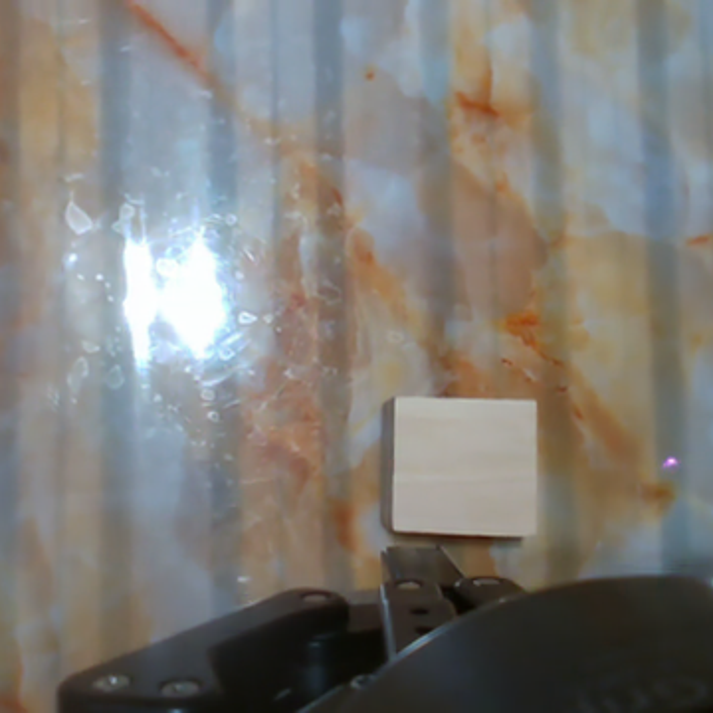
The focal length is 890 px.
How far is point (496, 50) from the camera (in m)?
0.379
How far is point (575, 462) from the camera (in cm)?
36.6
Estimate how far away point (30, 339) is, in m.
0.371
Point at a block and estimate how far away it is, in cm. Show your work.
Position in the image: (462, 456)
Opposite edges: (389, 467), (535, 467)
Apparent span = 535 - 389 = 146 px
Physical span ~ 5.2 cm
Distance from the camera = focal length * physical span / apparent span = 890 * 5.2 / 146 = 31.7 cm
